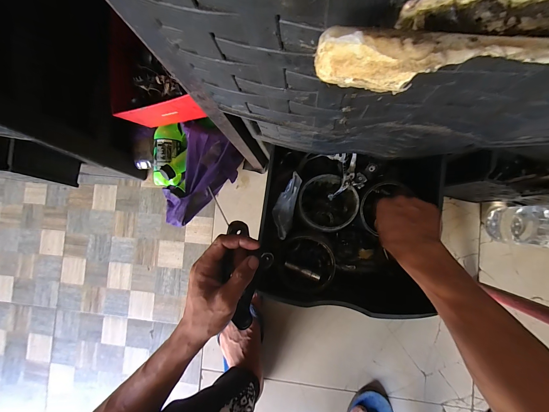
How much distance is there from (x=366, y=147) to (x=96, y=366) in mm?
796

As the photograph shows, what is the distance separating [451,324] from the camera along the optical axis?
0.30 m

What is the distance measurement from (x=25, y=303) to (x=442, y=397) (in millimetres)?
1029

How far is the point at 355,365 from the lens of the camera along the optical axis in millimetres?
584

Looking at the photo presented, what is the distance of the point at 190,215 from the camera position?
20.14 inches

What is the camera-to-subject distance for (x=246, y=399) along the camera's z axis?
43.6 centimetres

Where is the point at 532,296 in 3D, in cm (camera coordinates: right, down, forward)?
(54.6, 19.1, 54.6)

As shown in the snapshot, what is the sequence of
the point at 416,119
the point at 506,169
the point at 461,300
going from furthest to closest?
the point at 506,169 → the point at 461,300 → the point at 416,119

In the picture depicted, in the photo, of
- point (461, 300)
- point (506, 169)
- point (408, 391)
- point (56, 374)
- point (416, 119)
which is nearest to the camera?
point (416, 119)

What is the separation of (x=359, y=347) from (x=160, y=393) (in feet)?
1.42

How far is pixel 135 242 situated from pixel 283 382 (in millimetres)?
487

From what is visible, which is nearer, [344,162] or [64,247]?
[344,162]

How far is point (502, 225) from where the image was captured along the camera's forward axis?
0.53m

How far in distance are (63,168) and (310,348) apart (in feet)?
2.05

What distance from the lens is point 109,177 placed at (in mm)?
665

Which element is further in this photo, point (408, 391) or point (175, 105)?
point (408, 391)

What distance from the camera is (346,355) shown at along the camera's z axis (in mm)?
588

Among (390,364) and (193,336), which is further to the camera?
(390,364)

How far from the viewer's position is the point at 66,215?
67.1 cm

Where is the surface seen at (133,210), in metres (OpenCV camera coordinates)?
(-0.361, 0.010, 0.659)

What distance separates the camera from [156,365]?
306mm

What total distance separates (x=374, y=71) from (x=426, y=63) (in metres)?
0.01

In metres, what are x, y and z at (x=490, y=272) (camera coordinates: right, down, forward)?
(0.464, 0.143, 0.554)
